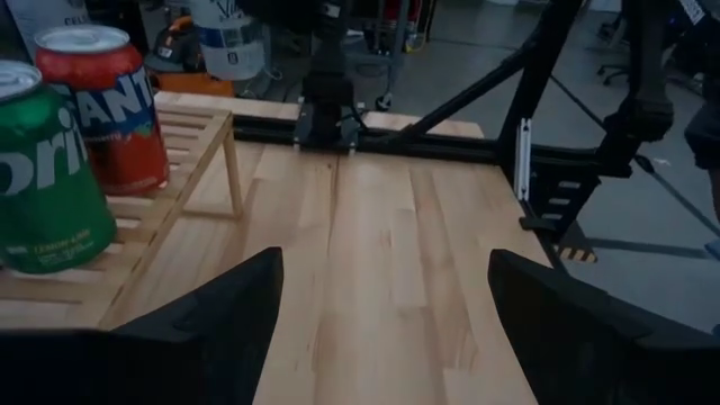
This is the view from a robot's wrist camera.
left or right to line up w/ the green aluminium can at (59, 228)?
left

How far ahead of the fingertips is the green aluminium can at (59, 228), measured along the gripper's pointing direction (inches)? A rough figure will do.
4

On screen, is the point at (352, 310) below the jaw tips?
yes

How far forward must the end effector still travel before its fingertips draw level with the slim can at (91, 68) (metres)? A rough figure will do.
0.16

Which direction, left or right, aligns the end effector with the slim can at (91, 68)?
left

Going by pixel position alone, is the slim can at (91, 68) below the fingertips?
no

